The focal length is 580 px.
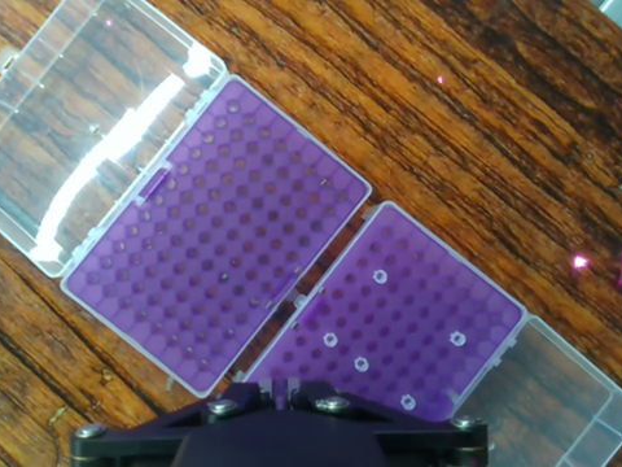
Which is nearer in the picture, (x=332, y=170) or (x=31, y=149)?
(x=332, y=170)

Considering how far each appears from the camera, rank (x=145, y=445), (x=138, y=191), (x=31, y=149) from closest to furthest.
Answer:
(x=145, y=445) < (x=138, y=191) < (x=31, y=149)

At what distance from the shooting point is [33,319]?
29.9 cm

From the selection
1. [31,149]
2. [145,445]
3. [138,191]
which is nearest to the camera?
[145,445]

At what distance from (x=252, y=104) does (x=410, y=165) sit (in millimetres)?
95

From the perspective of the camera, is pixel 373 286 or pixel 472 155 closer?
pixel 373 286

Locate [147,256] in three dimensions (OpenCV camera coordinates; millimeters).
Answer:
(-73, 10, 258)

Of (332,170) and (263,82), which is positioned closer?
(332,170)

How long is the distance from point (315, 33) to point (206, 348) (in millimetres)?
169

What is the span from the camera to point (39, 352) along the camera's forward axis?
0.300m

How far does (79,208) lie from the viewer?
0.975ft

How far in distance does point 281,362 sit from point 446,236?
0.113m

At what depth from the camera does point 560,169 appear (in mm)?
314

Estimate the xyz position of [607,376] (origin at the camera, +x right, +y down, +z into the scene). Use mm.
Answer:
(157, 76, 318)

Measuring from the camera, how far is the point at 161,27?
11.74 inches

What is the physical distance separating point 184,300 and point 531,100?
20.6 cm

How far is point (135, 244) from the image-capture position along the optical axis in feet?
0.844

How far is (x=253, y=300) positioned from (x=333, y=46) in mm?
140

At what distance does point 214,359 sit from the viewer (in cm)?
25.9

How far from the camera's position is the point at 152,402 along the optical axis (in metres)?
0.304

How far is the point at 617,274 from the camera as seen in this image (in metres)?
0.318

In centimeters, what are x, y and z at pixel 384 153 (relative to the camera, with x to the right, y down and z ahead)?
(3.8, -4.2, 30.8)

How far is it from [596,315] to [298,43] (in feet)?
0.698
